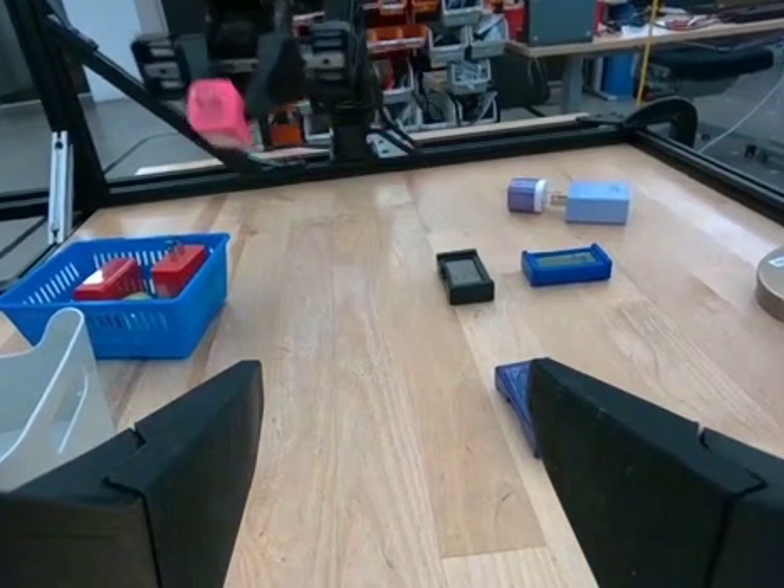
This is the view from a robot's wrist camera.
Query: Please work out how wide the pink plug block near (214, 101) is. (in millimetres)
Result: 39 millimetres
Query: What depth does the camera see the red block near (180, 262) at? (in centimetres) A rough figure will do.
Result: 41 centimetres
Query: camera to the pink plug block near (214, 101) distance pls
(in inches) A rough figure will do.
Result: 15 inches
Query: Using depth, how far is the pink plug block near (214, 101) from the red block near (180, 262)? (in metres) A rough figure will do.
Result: 0.12 metres
